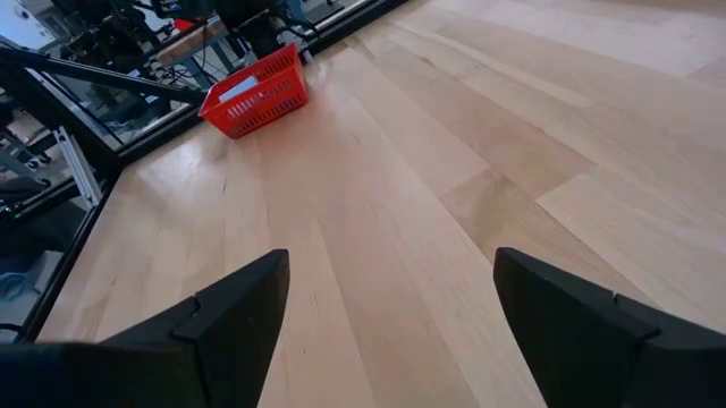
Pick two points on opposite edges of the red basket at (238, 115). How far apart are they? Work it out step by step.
Actual size ≈ 14.5 cm
Opposite edges: (209, 120), (302, 71)
Apparent size = √((302 − 209)² + (120 − 71)²) = 105 px
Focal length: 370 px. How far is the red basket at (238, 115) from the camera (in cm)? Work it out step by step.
Depth = focal length × actual size ÷ apparent size = 370 × 14.5 ÷ 105 = 51.1 cm
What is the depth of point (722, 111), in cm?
22.4
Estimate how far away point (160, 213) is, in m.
0.467
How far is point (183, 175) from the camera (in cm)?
52.8
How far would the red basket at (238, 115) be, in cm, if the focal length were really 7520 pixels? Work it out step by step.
Depth = focal length × actual size ÷ apparent size = 7520 × 14.5 ÷ 105 = 1038.5 cm
